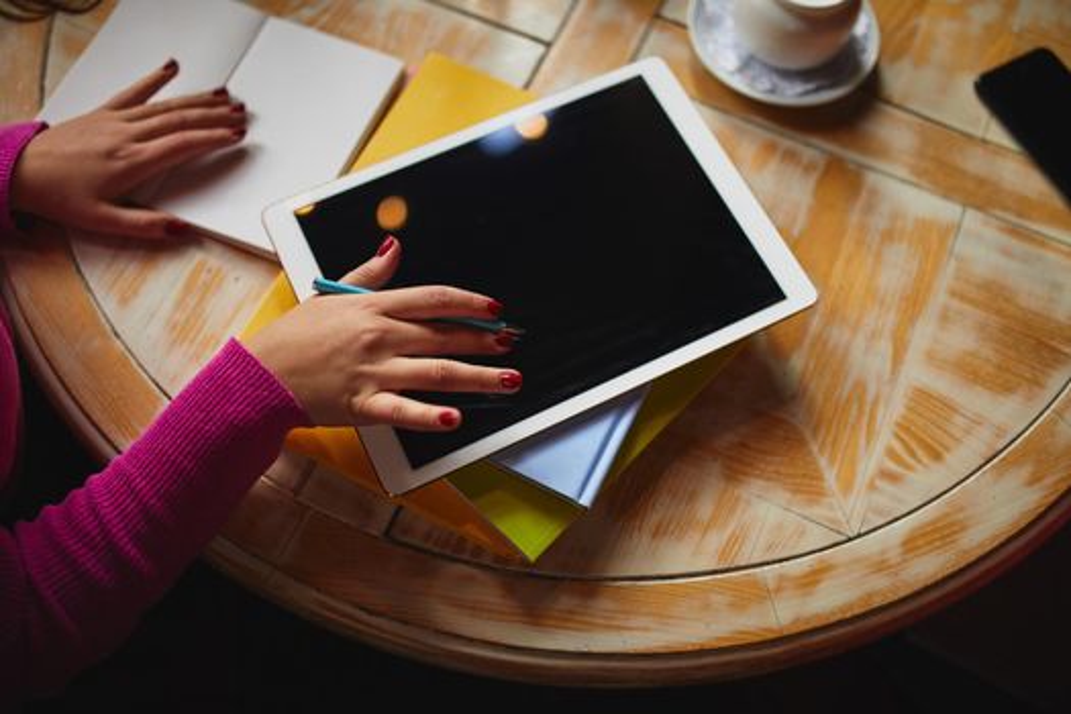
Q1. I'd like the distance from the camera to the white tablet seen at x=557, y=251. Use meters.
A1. About 0.82m.

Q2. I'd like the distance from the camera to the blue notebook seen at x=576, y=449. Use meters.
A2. About 0.79m.

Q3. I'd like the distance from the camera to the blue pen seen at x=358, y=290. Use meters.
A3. About 0.80m.

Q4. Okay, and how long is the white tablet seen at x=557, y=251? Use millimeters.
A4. Looks like 319mm.

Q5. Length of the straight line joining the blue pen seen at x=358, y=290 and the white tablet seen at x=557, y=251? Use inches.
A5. Around 5in, point to point.

